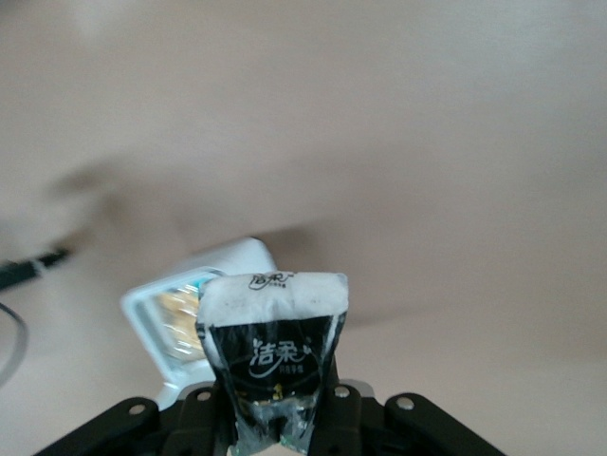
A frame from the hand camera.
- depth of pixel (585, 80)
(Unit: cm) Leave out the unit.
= 34.9
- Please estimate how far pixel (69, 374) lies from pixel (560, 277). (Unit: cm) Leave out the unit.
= 83.9
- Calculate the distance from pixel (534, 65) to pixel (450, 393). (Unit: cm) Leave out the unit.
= 41.2
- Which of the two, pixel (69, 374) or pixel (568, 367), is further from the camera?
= pixel (69, 374)
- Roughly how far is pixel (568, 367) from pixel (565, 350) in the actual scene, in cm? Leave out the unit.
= 2.5
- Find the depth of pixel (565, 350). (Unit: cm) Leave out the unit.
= 43.7
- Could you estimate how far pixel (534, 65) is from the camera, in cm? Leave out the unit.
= 35.6
